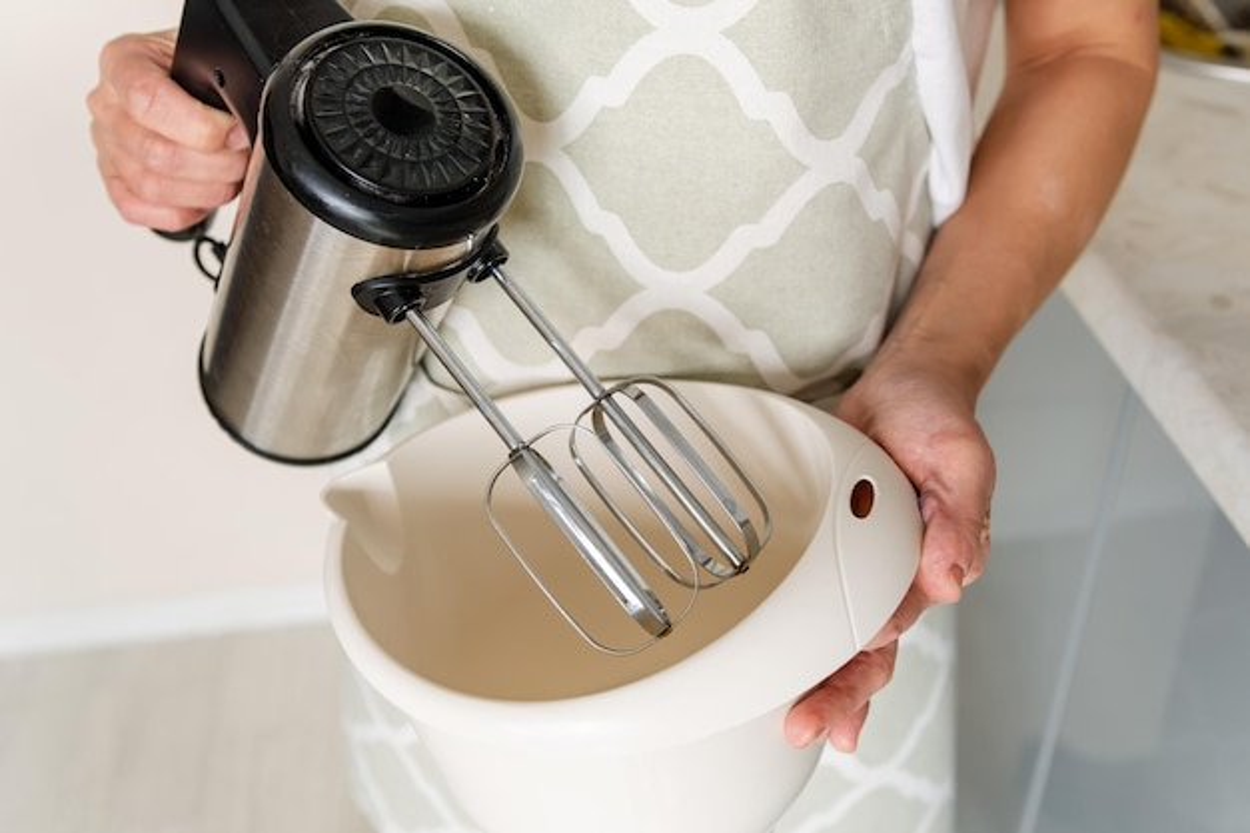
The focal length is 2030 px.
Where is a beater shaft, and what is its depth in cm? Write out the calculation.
Location: (554, 496)
Edge pixels: (410, 312), (661, 636)
Apparent span = √((661 - 410)² + (636 - 312)²) = 410 px
Real span ≈ 14.9 cm
Distance from the camera = focal length × real span / apparent span = 2030 × 14.9 / 410 = 73.8 cm
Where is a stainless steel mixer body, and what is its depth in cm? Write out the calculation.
Location: (304, 330)
Edge pixels: (264, 158), (304, 458)
Apparent span = √((304 - 264)² + (458 - 158)²) = 303 px
Real span ≈ 12.4 cm
Distance from the camera = focal length × real span / apparent span = 2030 × 12.4 / 303 = 83.1 cm
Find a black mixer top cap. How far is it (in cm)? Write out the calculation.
Location: (392, 136)
Edge pixels: (270, 78), (514, 192)
Apparent span = √((514 - 270)² + (192 - 78)²) = 269 px
Real span ≈ 9.6 cm
Distance from the camera = focal length × real span / apparent span = 2030 × 9.6 / 269 = 72.4 cm
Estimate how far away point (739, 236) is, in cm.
89.0
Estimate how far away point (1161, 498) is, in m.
1.07
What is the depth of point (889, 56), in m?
0.87
